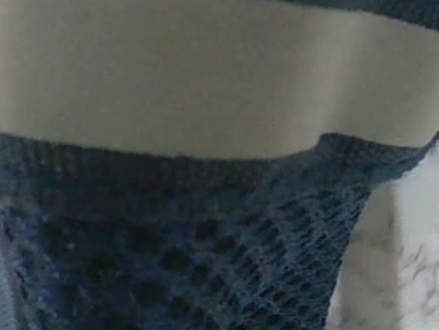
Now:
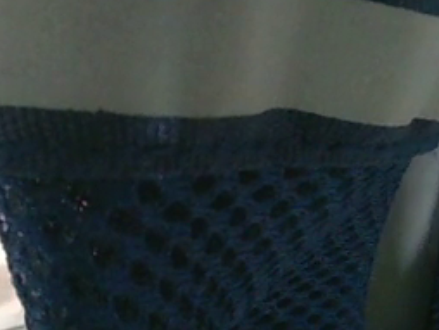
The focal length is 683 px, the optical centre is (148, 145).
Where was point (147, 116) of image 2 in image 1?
moved
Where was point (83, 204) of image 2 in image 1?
moved
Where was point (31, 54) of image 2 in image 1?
moved
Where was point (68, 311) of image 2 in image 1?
on the gripper
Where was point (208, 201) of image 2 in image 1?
moved
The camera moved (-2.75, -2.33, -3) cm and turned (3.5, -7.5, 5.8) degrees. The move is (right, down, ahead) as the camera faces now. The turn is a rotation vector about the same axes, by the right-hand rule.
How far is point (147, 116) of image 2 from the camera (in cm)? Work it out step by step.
In image 1: it moved, so can't triangulate
Depth by eye ≈ 6.6 cm
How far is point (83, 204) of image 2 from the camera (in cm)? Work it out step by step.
In image 1: it moved, so can't triangulate
Depth by eye ≈ 6.6 cm
